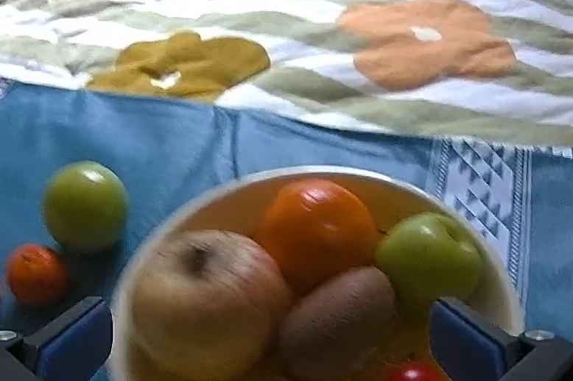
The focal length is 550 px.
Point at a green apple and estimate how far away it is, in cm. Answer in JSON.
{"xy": [429, 260], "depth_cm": 25.6}
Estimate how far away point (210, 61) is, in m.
0.835
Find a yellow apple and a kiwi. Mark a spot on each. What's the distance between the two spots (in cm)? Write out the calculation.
Yellow apple: pixel (208, 304), depth ~ 22.9 cm
Kiwi: pixel (337, 323), depth ~ 23.8 cm
Difference in the image plane ~ 5.7 cm
Depth difference = 23.8 - 22.9 = 0.9 cm
Straight-line distance = sqrt(difference in the image plane**2 + depth difference**2) = sqrt(5.7**2 + 0.9**2) = 5.8 cm
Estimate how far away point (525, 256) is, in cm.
30.7
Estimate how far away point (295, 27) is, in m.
0.880
